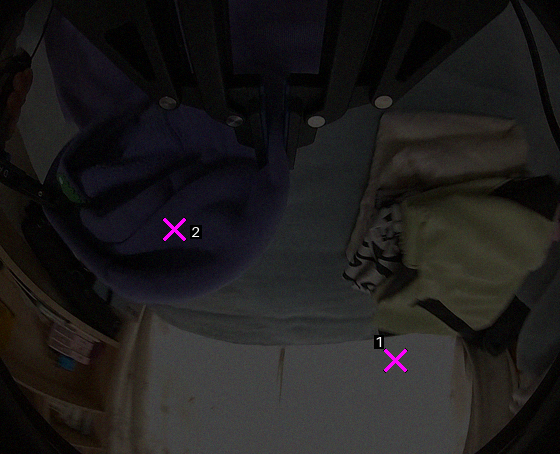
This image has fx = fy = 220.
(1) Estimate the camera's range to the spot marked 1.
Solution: about 69.4 centimeters
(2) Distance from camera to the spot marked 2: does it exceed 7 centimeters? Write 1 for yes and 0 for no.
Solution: 1
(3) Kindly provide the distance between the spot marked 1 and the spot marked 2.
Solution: about 102.5 centimeters
